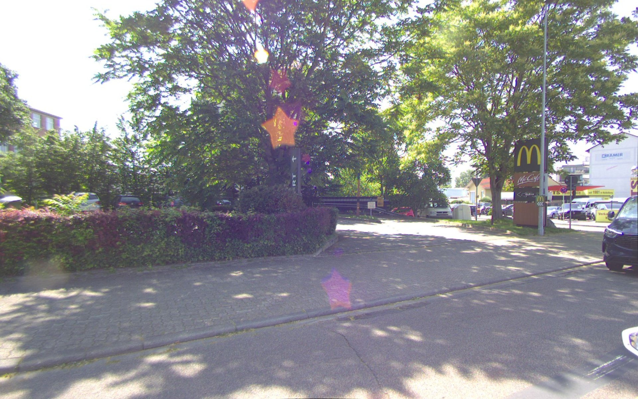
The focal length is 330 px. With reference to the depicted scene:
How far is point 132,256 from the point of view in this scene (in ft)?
21.1

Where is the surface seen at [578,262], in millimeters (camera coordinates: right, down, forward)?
(7002, 1598, 8925)

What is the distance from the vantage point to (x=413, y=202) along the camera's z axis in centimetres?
2964

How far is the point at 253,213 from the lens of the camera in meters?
7.71

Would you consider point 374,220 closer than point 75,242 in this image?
No

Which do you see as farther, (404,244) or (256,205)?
(404,244)

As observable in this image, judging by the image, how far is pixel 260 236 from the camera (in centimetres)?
779

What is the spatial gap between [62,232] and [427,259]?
25.6 ft

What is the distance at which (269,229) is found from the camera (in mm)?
7872

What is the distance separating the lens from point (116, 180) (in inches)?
1042

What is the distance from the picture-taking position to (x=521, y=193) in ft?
55.0

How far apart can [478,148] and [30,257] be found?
70.6ft

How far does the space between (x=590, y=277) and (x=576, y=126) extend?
1341cm

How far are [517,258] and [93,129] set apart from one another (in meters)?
30.7

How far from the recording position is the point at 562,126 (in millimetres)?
19843

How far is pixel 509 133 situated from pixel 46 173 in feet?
108

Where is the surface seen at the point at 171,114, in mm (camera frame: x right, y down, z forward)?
(-4804, -2689, 10487)

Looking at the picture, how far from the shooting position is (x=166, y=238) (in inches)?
262

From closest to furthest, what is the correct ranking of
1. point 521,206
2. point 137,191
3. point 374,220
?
point 521,206 → point 374,220 → point 137,191

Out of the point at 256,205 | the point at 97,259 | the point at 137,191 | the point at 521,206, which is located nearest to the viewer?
the point at 97,259

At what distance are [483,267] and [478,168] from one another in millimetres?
12225

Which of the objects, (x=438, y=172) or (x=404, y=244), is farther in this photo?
(x=438, y=172)

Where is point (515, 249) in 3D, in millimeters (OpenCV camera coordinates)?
(6115, 1442, 10287)
